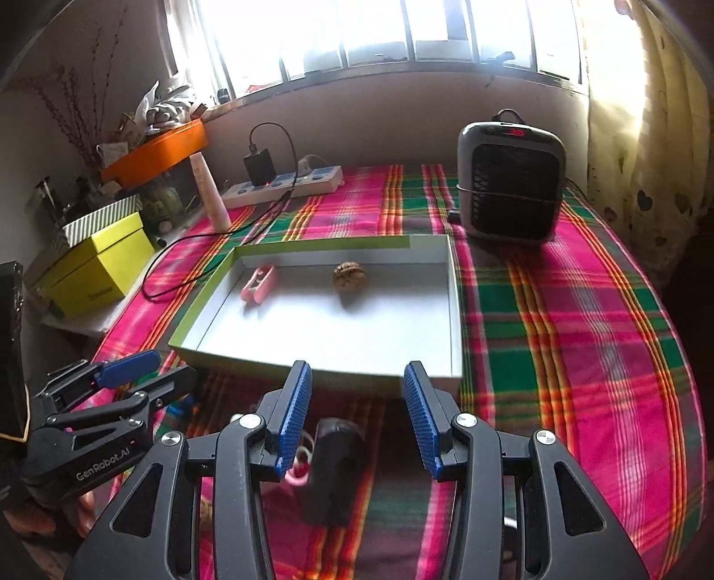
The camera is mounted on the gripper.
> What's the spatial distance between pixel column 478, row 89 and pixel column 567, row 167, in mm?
275
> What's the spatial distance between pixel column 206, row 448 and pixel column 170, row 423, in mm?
184
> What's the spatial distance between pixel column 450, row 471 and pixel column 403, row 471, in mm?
100
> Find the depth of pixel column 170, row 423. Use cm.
18.9
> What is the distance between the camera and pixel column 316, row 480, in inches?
5.1
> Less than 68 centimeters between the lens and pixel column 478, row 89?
yes
